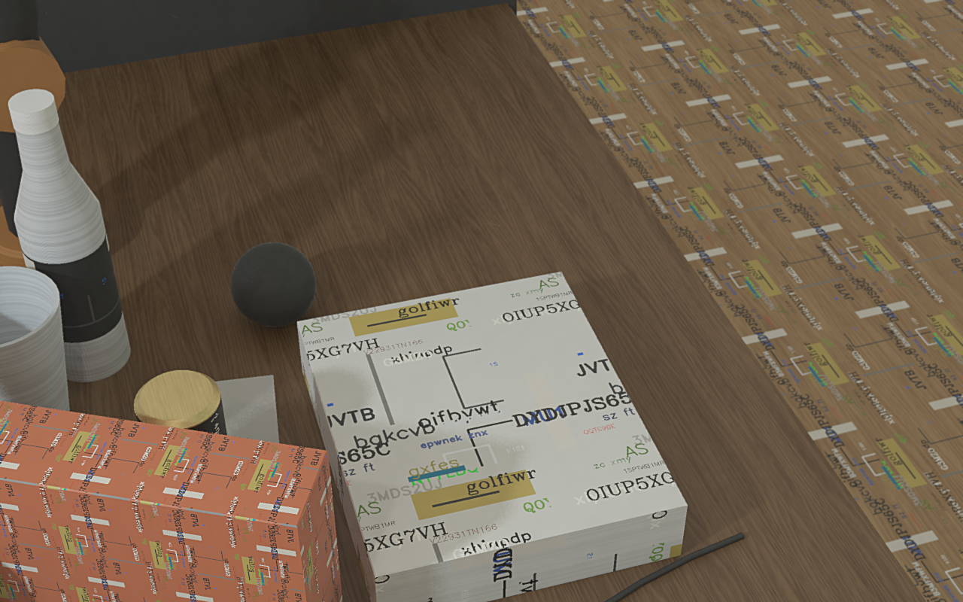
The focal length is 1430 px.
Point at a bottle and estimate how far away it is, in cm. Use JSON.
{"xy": [67, 241], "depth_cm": 100.3}
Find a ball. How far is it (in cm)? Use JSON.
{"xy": [273, 284], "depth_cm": 109.0}
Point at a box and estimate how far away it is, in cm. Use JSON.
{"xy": [485, 445], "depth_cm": 96.5}
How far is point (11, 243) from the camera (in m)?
1.160
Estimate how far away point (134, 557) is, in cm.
82.6
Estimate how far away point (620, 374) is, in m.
1.094
